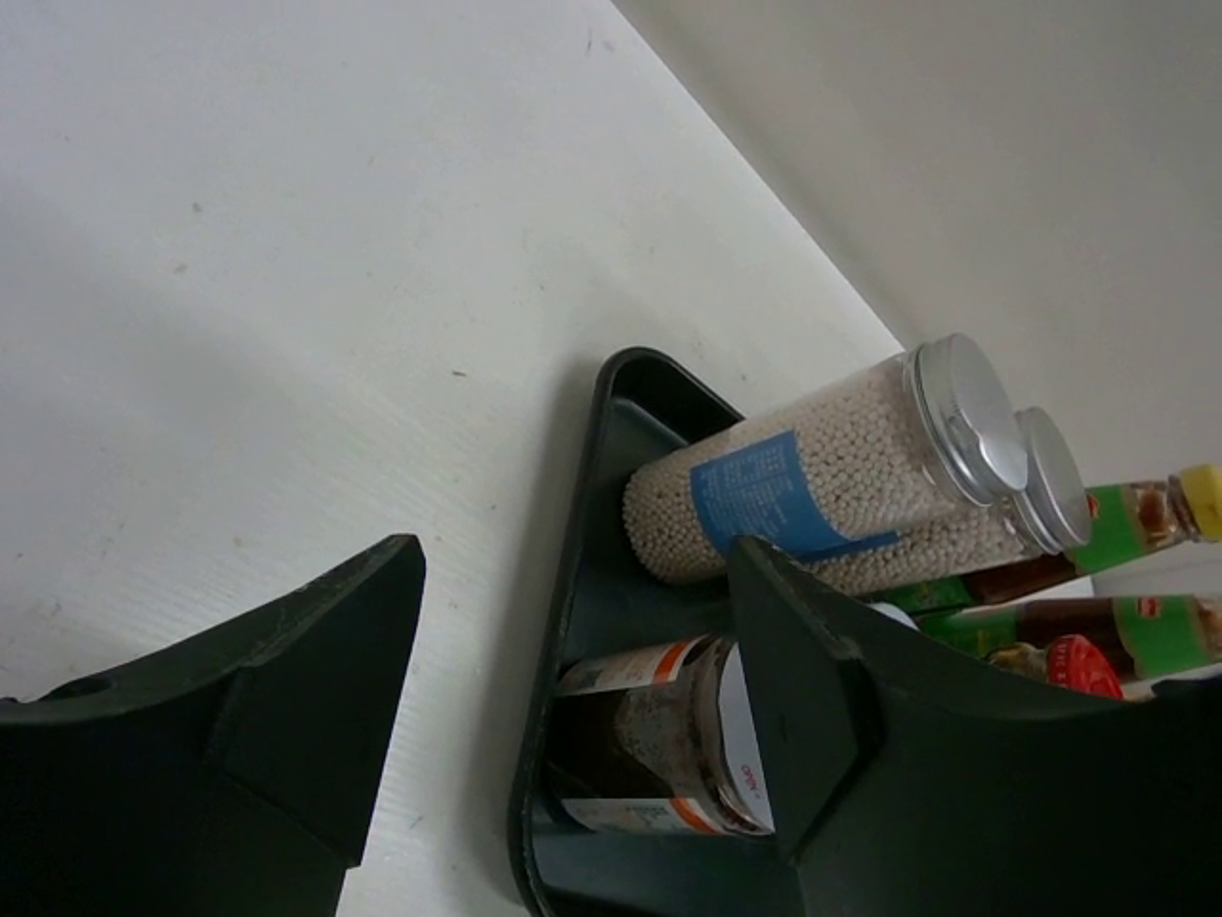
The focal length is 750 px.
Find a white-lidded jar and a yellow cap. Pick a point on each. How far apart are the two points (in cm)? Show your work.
White-lidded jar: at (905, 444), depth ~ 24.0 cm
Yellow cap: at (1203, 482), depth ~ 30.6 cm
Gap across the image ~ 15.3 cm
Depth gap = 30.6 - 24.0 = 6.6 cm
Distance = sqrt(gap across the image**2 + depth gap**2) = sqrt(15.3**2 + 6.6**2) = 16.7 cm
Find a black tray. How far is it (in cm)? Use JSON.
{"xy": [652, 409], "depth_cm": 36.5}
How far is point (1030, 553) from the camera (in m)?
0.291
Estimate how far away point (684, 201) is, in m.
0.458
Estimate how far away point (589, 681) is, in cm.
25.6
